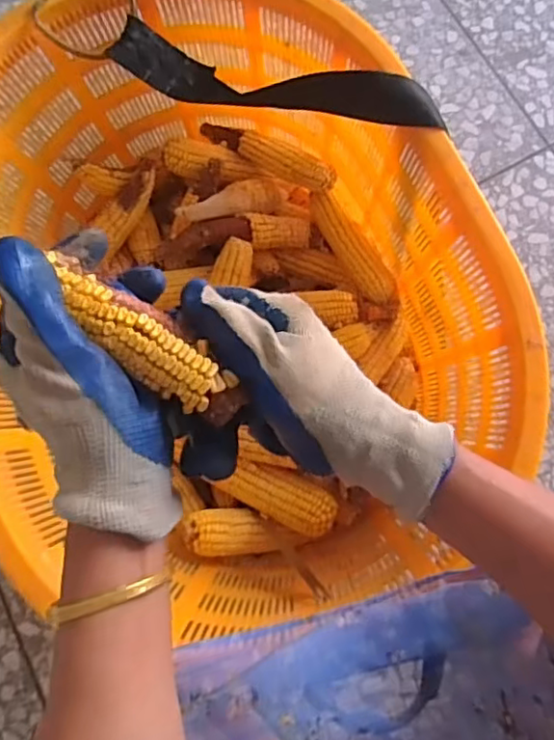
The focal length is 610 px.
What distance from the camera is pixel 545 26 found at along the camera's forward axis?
0.884 meters

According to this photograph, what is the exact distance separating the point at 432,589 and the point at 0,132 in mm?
582

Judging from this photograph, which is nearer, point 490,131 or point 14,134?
point 14,134

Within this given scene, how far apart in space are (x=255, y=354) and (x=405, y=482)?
0.320 feet

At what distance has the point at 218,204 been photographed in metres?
0.719

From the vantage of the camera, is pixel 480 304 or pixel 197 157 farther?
pixel 197 157

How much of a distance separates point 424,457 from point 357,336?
0.395m

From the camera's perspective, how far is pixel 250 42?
0.641 metres

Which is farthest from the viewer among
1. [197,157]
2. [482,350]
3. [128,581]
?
[197,157]

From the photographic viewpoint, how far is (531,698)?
41.4 cm

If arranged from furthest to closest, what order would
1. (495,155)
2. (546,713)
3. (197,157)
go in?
1. (495,155)
2. (197,157)
3. (546,713)

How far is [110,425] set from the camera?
0.293 m

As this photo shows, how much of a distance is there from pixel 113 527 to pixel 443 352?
18.43 inches

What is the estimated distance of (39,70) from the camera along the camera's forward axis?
60.9 cm

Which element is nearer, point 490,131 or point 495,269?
point 495,269

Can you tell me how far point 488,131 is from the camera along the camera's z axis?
0.860 metres

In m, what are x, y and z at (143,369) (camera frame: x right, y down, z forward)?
(-0.065, -0.002, 0.306)

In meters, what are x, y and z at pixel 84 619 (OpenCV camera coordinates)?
(-0.084, 0.108, 0.293)

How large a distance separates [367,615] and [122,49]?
55.6 centimetres

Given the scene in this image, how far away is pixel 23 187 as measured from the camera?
2.182ft

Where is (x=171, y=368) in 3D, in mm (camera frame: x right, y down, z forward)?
(-50, -2, 303)

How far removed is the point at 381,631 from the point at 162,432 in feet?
0.840

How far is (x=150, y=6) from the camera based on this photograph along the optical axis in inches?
24.03
